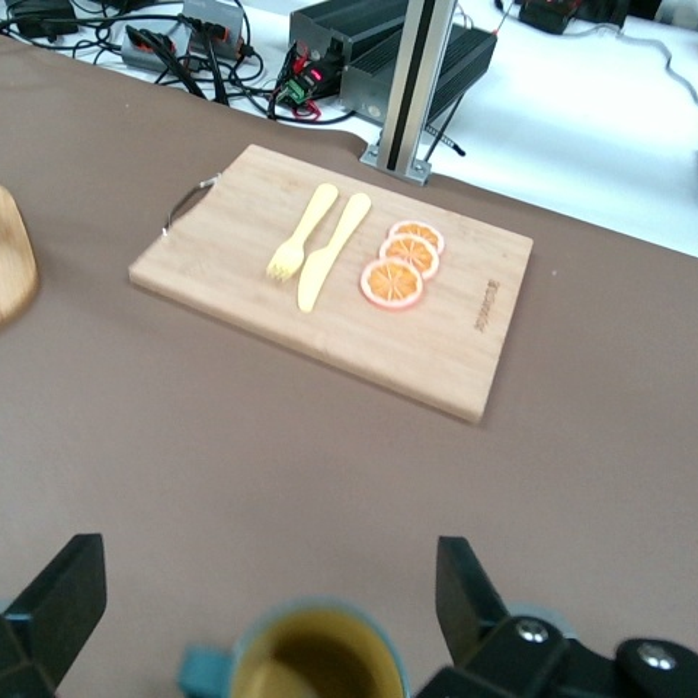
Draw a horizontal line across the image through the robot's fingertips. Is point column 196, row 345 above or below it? In the image, point column 196, row 345 is above the robot's fingertips.
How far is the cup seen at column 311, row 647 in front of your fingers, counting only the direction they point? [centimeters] It's 9.7 centimeters.
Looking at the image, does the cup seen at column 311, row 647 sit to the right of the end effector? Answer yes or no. yes
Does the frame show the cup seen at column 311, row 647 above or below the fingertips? In the frame, the cup seen at column 311, row 647 is below the fingertips.
